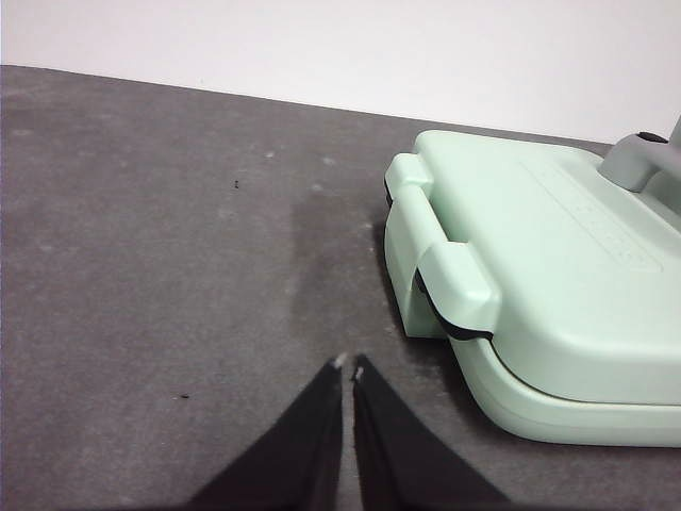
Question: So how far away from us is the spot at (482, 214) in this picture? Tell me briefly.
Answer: Its depth is about 27.7 cm.

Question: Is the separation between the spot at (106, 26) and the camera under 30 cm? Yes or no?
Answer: No

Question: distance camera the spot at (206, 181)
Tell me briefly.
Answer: Somewhere near 44.2 cm.

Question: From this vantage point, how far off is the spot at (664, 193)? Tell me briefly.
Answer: The spot at (664, 193) sits about 32.9 cm away.

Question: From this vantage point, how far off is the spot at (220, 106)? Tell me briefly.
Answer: About 61.8 cm.

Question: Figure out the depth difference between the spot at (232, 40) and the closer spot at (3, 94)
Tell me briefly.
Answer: The spot at (232, 40) is 10.0 cm farther back.

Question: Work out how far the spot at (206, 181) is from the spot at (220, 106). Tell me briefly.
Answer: Around 21.7 cm.

